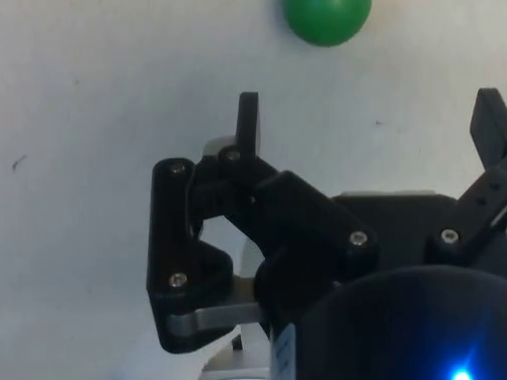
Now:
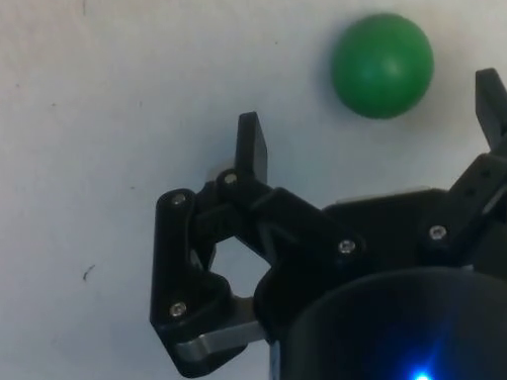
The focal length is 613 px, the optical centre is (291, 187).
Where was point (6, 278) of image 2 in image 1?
out of view
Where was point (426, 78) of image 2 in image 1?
[364, 16]
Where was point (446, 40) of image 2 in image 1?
out of view
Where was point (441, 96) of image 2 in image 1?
[373, 42]
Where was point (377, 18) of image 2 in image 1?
out of view
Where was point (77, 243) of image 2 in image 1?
[13, 135]
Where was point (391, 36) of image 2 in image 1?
out of view
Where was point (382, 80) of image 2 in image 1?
[326, 10]
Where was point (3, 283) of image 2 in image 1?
out of view
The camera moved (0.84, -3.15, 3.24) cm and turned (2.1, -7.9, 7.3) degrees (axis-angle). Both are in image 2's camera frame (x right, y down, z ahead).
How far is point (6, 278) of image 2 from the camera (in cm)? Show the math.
Same point in image 1: out of view, so can't triangulate
Depth ≈ 37.7 cm
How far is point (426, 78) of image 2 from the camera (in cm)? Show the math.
Same point in image 1: (364, 16)
Lens distortion: small
With the camera's turn undone = (364, 16) rotated by (-2.1, 7.9, -7.3) degrees = (429, 23)
Disparity in y = 23 - 78 = -55 px
Pixels from centre = 23 - 187 = -164 px
Depth = (focal length · move down - pixels from centre · move ahead) / disparity = (613 · (-3.15) - (-164) · 3.24) / (-55) = (-1930.95 - (-531.36)) / (-55) = -1399.59 / (-55) = 25.4 cm
